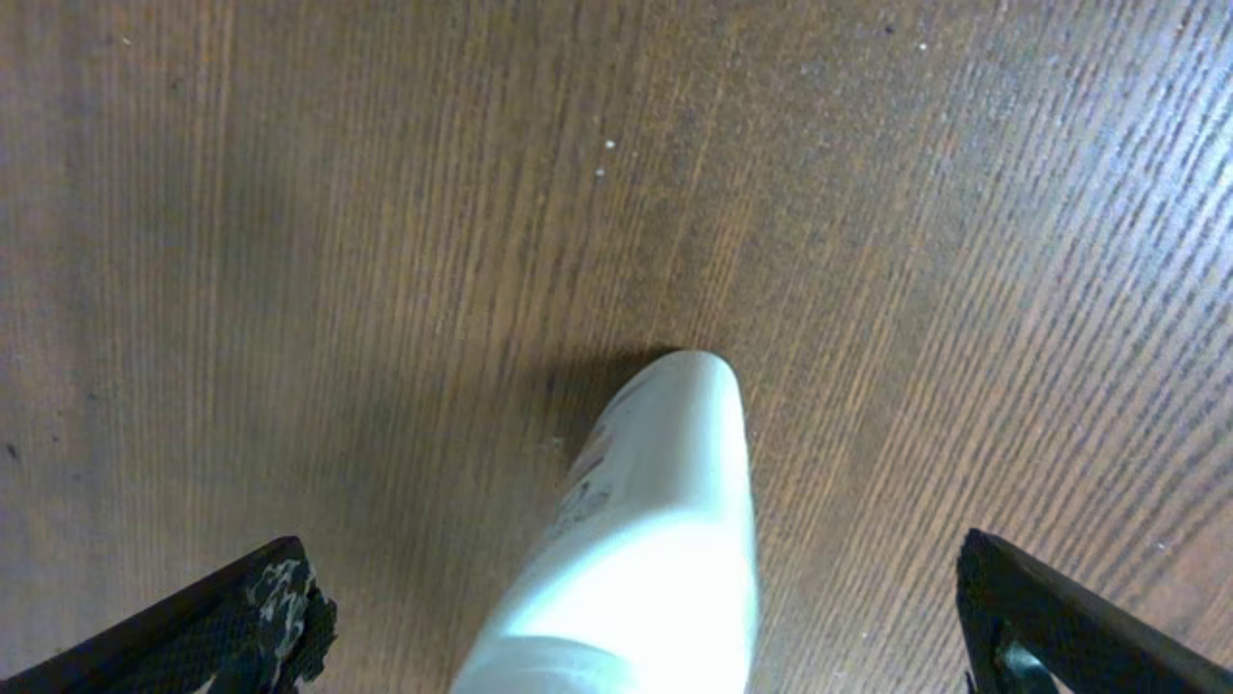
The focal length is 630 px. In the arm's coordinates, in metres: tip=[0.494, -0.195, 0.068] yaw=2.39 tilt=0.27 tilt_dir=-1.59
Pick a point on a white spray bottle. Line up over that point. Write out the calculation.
White spray bottle: at (627, 610)
Going straight down, the gripper lands at: (663, 413)
Offset right in the picture: about 0.006 m, after correcting for the viewing angle (in raw pixels, the point is left of the landing spot)
Offset up in the picture: about 0.010 m, after correcting for the viewing angle (in raw pixels, the point is below the landing spot)
Picture right, in the arm's axes = (cos(yaw), sin(yaw)) = (cos(2.39), sin(2.39)) = (-0.731, 0.683)
Picture up, in the arm's axes = (-sin(yaw), cos(yaw)) = (-0.683, -0.731)
Move = offset right * picture right + offset up * picture up = 0.006 * (-0.731, 0.683) + 0.010 * (-0.683, -0.731) = (-0.011, -0.003) m
New position = tip + move = (0.494, -0.195) + (-0.011, -0.003) = (0.483, -0.198) m
Distance to move = sqrt((-0.011)^2 + (-0.003)^2) = 0.011 m
Lined up to begin with (within 0.02 m)? 0.011 < 0.02, so yes
